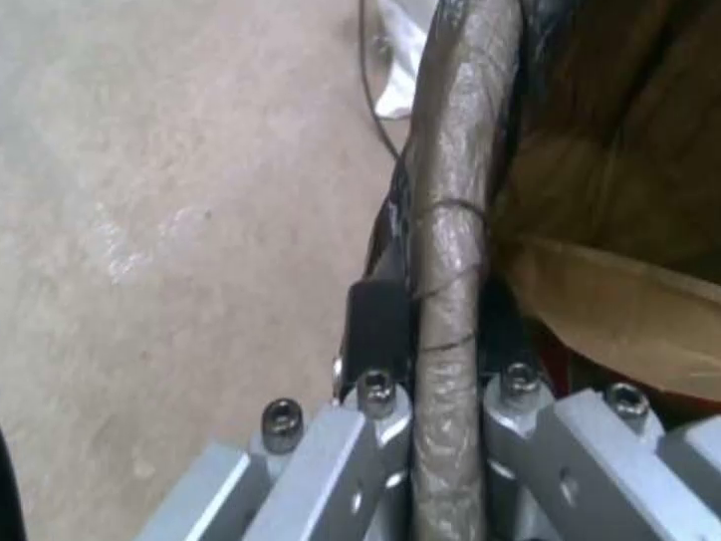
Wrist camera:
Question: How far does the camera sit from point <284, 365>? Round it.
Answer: Roughly 53 centimetres from the viewpoint.

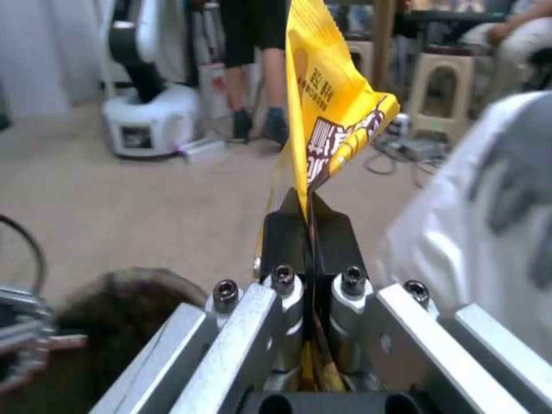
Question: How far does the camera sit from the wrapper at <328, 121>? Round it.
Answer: Roughly 14 centimetres from the viewpoint.

